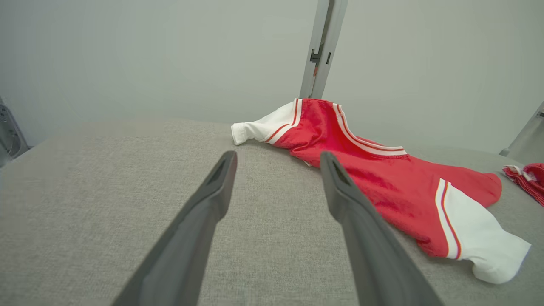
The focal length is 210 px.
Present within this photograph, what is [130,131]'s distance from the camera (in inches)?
13.95

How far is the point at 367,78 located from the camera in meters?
0.68

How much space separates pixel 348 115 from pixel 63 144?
75.1cm

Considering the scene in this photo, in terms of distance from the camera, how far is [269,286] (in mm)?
177

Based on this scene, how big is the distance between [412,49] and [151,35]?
0.79 m

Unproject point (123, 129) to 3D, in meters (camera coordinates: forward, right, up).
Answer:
(0.357, -0.261, 0.030)

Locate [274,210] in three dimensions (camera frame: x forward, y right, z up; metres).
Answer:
(0.243, 0.003, -0.075)

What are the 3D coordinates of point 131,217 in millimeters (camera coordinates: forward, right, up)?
(213, -148, -75)

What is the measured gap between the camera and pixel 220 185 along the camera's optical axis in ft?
0.27

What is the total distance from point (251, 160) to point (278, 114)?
0.11 meters

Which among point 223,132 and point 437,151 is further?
point 437,151

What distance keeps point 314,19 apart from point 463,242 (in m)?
0.60

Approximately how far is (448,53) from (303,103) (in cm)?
63.6

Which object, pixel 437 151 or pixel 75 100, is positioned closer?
pixel 437 151

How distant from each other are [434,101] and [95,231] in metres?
0.98

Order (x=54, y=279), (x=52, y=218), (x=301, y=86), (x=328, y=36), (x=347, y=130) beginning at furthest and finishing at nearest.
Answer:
1. (x=301, y=86)
2. (x=328, y=36)
3. (x=347, y=130)
4. (x=52, y=218)
5. (x=54, y=279)

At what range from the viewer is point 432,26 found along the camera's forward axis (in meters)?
0.61

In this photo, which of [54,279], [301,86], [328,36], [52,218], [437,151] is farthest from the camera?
[301,86]

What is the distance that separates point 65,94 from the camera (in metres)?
0.63

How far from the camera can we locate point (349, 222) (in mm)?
72

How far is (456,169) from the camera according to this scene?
0.34m

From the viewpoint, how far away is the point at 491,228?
25.2cm

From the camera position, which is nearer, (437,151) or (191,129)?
(191,129)
